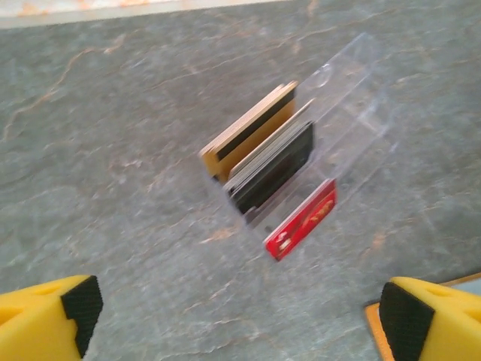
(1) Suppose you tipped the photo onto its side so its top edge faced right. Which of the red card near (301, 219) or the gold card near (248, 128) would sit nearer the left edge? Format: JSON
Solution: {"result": "the red card"}
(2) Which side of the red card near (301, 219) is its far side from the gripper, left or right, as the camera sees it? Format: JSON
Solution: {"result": "right"}
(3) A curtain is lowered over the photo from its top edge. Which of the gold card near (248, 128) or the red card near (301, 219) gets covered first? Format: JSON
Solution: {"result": "the gold card"}
